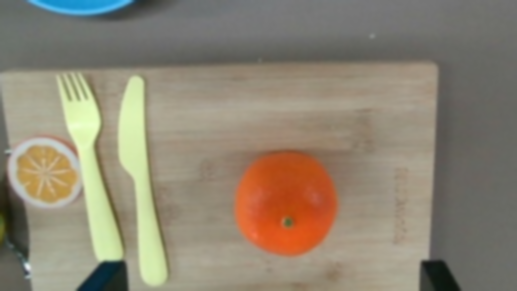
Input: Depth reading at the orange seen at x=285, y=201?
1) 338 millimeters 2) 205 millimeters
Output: 1)
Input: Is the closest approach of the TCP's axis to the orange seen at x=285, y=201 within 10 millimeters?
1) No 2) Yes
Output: 1)
